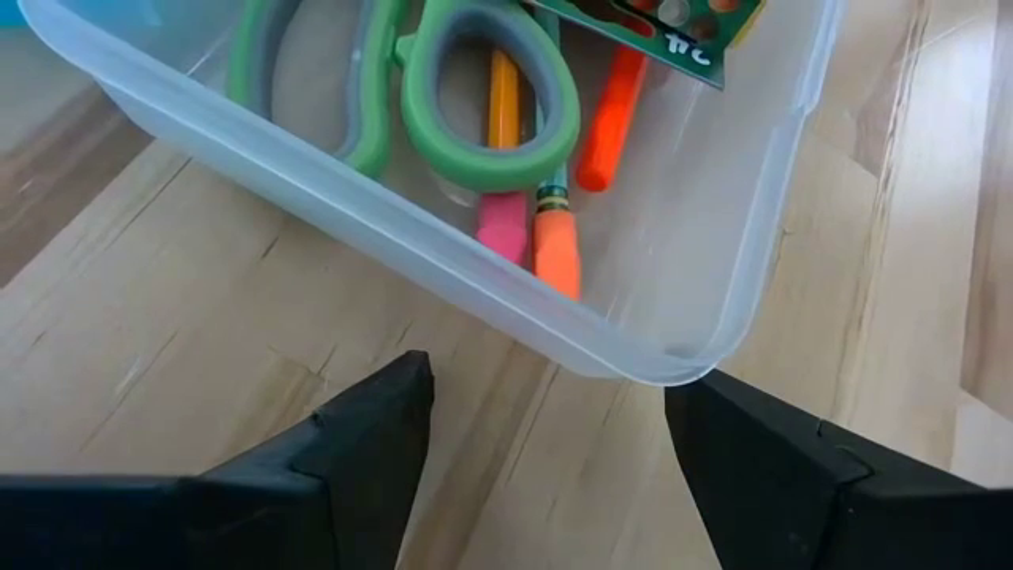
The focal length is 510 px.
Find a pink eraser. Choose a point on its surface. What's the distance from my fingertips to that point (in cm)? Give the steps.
Where the fingertips would meet: pixel (557, 379), depth ≈ 11.0 cm
Pink eraser: pixel (502, 225), depth ≈ 11.2 cm
Forward = object depth - fingertip depth = 11.2 - 11.0 = 0.2 cm
Right of the fingertips ≈ -1.2 cm
Down from the fingertips ≈ -3.3 cm
Total distance = √(forward² + right² + down²) = √(0.2² + (-1.2)² + (-3.3)²) = 3.5 cm
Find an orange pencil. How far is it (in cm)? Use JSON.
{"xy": [553, 252], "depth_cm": 11.1}
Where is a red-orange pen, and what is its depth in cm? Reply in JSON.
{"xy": [610, 117], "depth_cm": 13.1}
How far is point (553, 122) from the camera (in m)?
0.112
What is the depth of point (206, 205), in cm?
10.7
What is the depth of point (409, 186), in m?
0.118
